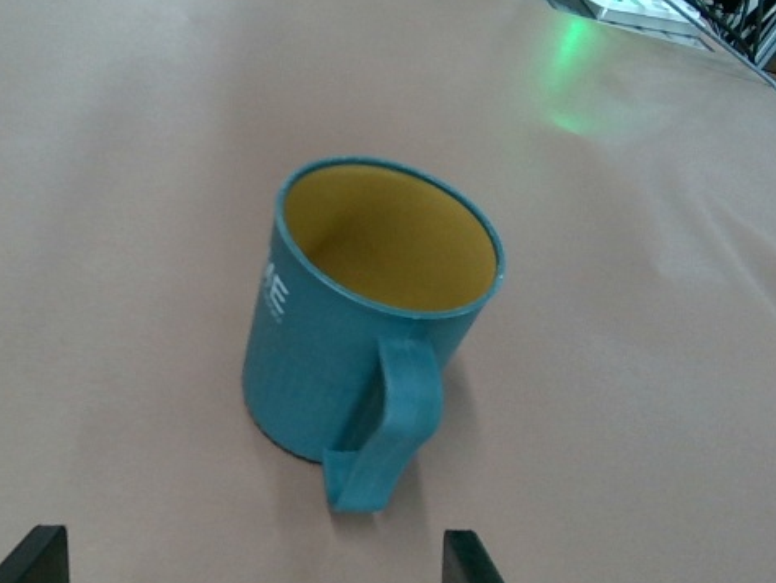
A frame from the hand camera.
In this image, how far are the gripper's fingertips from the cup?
~7.0 centimeters

